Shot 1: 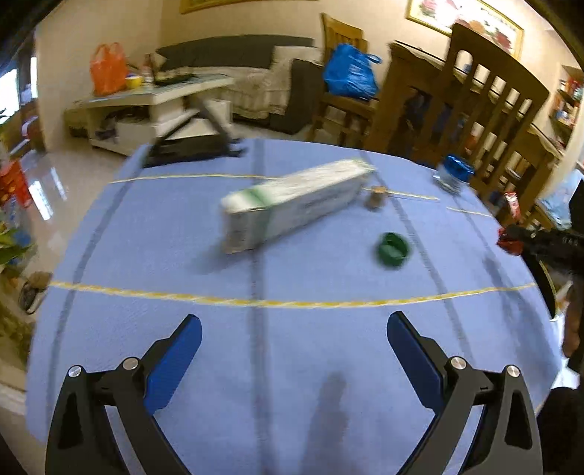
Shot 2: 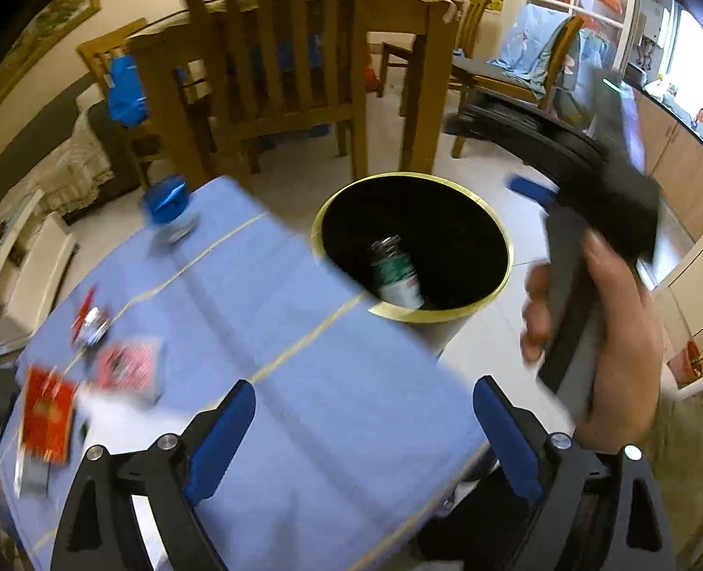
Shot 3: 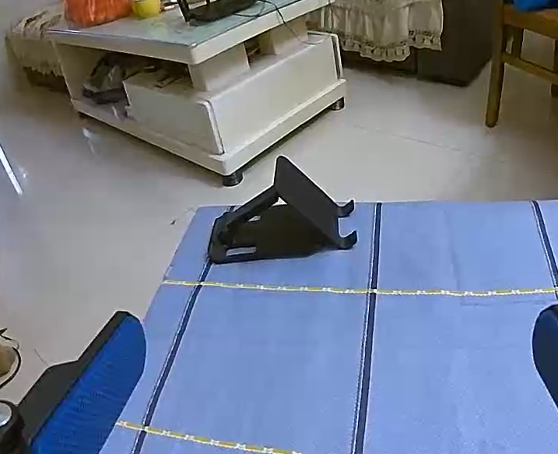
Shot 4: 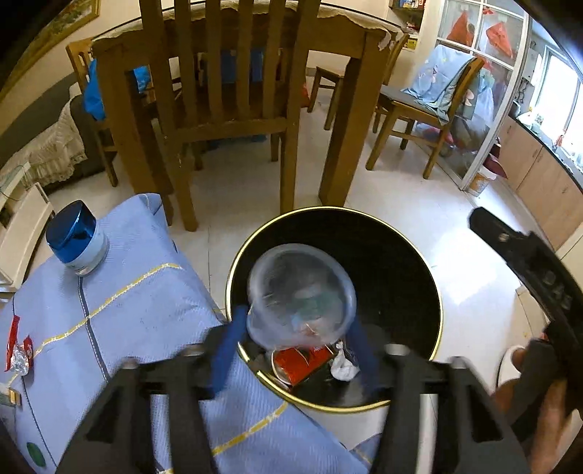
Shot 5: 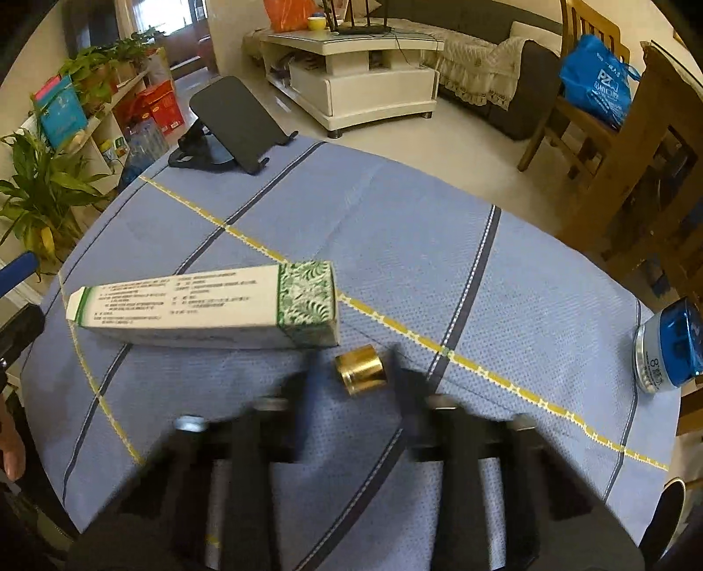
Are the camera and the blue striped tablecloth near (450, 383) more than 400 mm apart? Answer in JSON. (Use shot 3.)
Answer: {"estimate": false}
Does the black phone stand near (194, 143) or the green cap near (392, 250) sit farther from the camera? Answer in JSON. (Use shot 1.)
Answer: {"estimate": "black phone stand"}
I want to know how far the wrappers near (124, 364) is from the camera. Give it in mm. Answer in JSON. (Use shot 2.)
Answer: {"estimate_mm": 186}
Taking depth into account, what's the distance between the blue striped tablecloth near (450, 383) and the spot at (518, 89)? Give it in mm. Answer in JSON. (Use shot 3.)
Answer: {"estimate_mm": 1552}
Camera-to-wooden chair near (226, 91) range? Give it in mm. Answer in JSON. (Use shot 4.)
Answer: {"estimate_mm": 442}
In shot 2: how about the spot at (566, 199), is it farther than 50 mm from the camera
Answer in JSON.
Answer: {"estimate": true}
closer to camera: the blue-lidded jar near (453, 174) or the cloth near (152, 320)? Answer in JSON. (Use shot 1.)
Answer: {"estimate": "cloth"}
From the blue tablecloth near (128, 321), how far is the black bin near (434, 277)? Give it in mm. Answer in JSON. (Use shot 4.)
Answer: {"estimate_mm": 327}
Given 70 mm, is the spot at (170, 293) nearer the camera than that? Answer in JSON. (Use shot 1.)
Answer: {"estimate": false}
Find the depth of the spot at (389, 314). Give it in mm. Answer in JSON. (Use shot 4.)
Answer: {"estimate_mm": 316}
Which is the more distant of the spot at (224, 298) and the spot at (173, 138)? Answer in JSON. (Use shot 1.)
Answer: {"estimate": "spot at (173, 138)"}
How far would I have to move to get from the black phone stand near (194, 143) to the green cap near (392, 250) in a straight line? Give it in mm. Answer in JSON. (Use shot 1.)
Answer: {"estimate_mm": 293}
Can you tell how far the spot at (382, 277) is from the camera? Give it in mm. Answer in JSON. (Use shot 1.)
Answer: {"estimate_mm": 182}
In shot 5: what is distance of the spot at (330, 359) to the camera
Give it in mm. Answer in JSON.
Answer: {"estimate_mm": 130}
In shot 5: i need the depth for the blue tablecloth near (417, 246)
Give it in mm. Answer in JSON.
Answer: {"estimate_mm": 164}
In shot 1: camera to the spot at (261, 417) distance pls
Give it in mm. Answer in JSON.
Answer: {"estimate_mm": 98}
